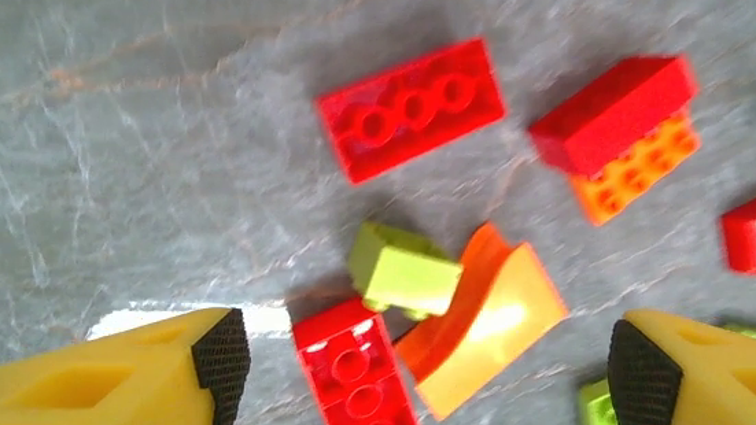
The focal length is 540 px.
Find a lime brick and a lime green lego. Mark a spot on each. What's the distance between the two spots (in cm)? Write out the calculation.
Lime brick: at (594, 396), depth ≈ 25.1 cm
Lime green lego: at (398, 269), depth ≈ 18.6 cm
Gap across the image ≈ 11.7 cm
Depth gap = 25.1 - 18.6 = 6.5 cm
Distance = √(gap across the image² + depth gap²) = √(11.7² + 6.5²) = 13.4 cm
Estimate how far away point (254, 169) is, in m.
0.196
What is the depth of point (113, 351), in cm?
7.2
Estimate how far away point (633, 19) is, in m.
0.245
